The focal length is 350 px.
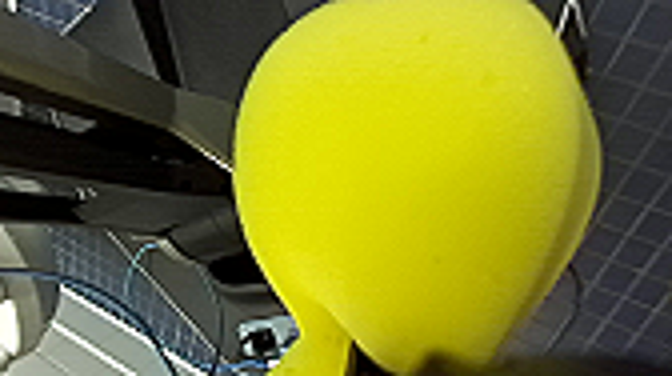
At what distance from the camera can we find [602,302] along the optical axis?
2.001 ft

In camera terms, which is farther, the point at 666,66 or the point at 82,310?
the point at 82,310

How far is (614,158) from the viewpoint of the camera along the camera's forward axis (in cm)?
54.3

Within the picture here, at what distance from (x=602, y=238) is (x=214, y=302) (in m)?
0.625

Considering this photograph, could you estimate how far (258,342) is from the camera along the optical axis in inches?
17.18

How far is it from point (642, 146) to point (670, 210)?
0.114m

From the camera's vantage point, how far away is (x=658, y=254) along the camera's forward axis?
56.2cm

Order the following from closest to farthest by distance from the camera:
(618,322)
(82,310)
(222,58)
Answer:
(222,58), (618,322), (82,310)

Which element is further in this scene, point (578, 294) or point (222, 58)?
point (578, 294)

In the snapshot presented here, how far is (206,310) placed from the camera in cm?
46.5

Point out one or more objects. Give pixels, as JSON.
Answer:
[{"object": "yellow sponge", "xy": [422, 190]}]

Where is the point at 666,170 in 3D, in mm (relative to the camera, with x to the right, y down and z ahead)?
(517, -32, 527)

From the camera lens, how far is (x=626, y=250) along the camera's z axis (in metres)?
0.574

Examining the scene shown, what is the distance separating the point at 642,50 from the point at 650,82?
0.157 ft

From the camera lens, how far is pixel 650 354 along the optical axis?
604 millimetres

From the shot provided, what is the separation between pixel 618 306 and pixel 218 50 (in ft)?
2.498

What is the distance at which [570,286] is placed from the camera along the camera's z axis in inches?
24.31

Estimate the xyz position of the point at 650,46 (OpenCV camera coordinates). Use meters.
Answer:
(0.458, -0.206, 0.490)
